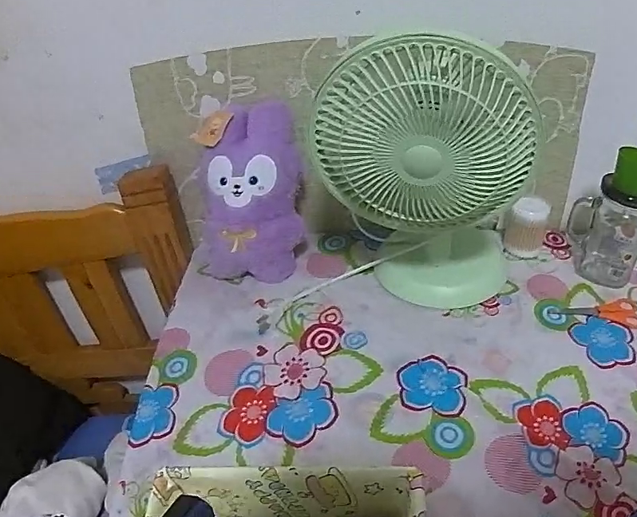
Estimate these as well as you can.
For the green lid at (636, 170) versus the green desk fan at (424, 155), closer to the camera is the green desk fan.
The straight-line distance between the green desk fan at (424, 155) and the spot at (298, 373) is 0.261 m.
The depth of the small white jar at (528, 226) is 0.612 m.
Measured from the camera, the farther of the flowered table at (452, 378) and the purple plush rabbit at (250, 195) is the purple plush rabbit.
The range from the camera to the spot at (422, 325) is 0.554 m.
